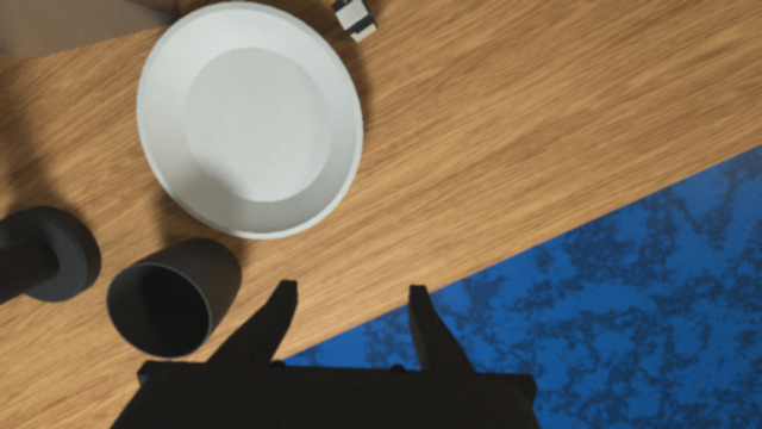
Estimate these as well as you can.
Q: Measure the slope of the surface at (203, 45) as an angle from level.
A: 37 deg
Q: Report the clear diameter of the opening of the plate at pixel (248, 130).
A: 0.168 metres
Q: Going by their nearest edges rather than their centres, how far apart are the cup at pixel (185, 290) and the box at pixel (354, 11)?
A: 0.203 metres
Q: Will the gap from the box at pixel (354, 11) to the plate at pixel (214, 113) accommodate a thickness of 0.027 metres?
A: nope
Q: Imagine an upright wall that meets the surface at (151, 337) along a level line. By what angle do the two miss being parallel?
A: 2 deg
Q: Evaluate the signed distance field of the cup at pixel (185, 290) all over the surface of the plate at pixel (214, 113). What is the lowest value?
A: 0.019 metres
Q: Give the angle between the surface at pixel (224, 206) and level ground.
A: 37 deg
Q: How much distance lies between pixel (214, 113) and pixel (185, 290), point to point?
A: 0.165 metres
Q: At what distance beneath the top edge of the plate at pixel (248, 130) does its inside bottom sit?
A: 0.018 metres
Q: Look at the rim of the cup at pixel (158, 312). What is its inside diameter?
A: 0.080 metres
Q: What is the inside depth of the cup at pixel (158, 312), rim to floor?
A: 0.062 metres
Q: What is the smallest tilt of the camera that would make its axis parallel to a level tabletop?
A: 73 deg
